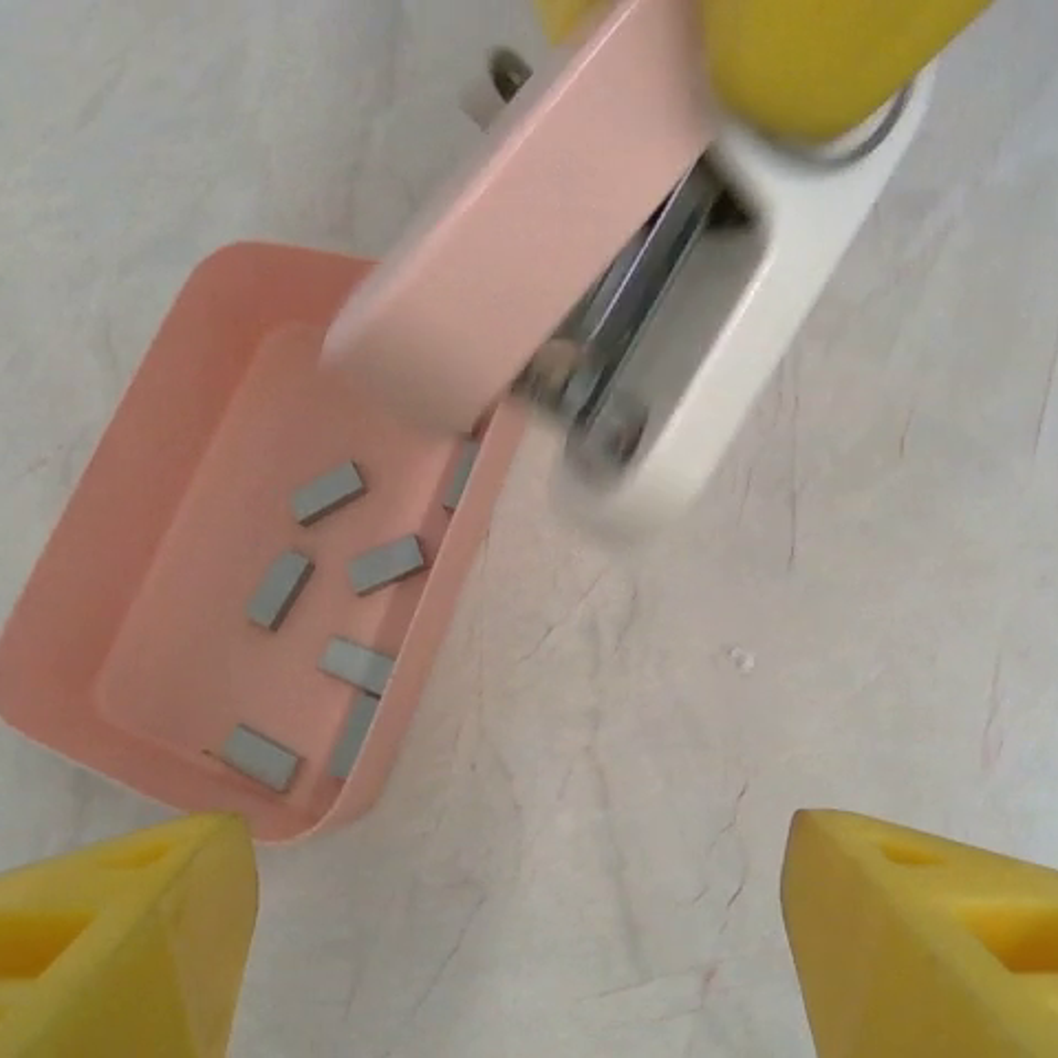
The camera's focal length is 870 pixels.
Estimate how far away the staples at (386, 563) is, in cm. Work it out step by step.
Real size: about 2.6 cm
Edges: (352, 578), (421, 549)
Size in pixels = sqrt((421 - 352)^2 + (578 - 549)^2) = 75 px
Depth = focal length * real size / size in pixels = 870 * 2.6 / 75 = 30.2 cm
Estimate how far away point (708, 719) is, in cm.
26.0
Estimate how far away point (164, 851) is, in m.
0.079
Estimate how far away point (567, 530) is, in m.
0.289
